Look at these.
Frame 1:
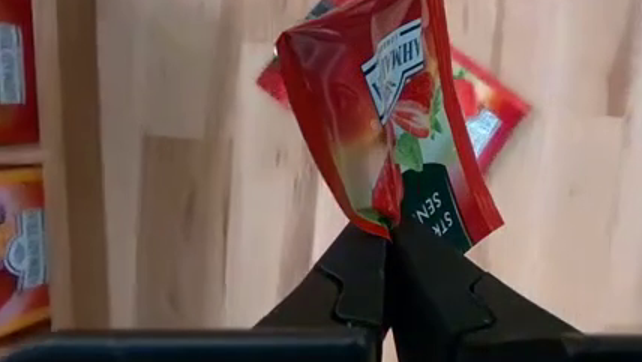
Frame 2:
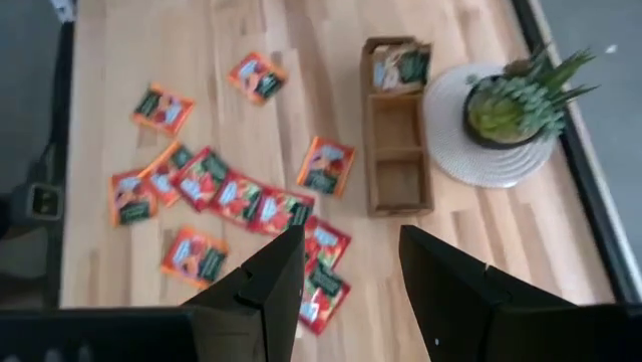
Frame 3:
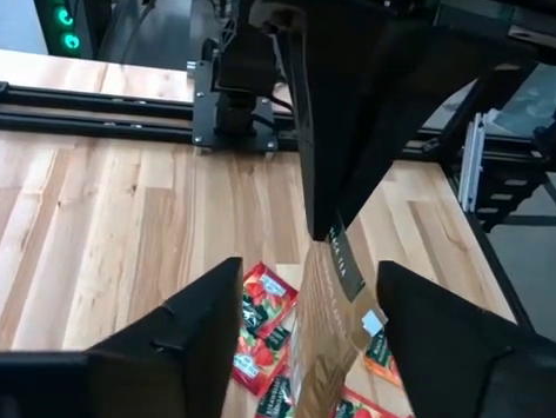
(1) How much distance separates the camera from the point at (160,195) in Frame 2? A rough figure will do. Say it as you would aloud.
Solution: forty-six centimetres
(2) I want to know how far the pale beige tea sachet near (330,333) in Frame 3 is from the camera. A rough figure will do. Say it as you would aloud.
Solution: eleven centimetres
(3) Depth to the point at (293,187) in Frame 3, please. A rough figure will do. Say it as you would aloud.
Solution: fifty-six centimetres
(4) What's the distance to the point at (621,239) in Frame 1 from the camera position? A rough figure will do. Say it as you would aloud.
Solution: twenty-eight centimetres
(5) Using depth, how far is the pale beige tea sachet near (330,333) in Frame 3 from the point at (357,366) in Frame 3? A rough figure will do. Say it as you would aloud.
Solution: thirty-four centimetres
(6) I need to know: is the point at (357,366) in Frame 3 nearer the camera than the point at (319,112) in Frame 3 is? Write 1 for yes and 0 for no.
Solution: 0
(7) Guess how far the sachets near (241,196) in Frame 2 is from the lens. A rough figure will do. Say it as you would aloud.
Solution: forty-five centimetres
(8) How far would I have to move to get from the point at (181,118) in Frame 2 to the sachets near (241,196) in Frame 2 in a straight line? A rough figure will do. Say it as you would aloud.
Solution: sixteen centimetres
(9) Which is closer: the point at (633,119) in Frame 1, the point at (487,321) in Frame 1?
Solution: the point at (487,321) in Frame 1
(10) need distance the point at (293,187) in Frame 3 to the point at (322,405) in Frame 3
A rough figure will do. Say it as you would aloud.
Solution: forty-six centimetres
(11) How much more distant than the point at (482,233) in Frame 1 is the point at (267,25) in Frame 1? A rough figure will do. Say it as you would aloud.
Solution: ten centimetres
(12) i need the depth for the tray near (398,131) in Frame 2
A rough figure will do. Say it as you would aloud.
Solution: forty-seven centimetres
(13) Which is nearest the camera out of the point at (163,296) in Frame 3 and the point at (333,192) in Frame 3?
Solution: the point at (333,192) in Frame 3
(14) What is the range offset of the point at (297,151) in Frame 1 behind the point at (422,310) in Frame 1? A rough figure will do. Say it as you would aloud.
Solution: eighteen centimetres
